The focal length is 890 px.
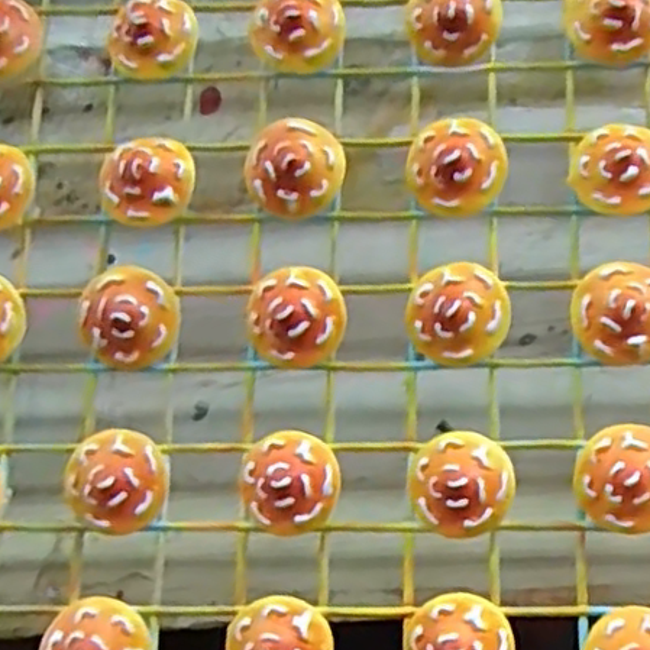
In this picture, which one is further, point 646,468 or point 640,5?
point 640,5

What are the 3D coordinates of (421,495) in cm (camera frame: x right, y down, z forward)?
(1.8, 3.2, 16.7)

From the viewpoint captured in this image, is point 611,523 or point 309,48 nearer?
point 611,523

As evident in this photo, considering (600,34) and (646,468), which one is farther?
(600,34)

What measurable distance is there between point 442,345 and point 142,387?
0.257 feet

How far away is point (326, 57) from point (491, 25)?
1.38 inches

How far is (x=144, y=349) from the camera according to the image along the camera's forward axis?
18.1cm

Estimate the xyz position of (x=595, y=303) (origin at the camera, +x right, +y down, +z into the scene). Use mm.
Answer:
(52, -4, 169)

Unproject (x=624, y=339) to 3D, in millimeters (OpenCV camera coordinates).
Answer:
(57, 3, 166)

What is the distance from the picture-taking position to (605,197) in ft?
0.57

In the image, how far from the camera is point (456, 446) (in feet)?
0.55

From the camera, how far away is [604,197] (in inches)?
6.83

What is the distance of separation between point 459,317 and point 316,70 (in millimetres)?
63

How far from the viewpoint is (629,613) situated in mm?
155

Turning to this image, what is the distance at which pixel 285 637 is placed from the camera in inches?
6.31

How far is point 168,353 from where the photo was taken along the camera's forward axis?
0.605 ft

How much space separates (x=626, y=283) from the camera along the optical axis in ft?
0.55

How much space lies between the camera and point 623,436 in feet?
0.53

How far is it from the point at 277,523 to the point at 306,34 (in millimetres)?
100

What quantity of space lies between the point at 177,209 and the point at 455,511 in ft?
0.27
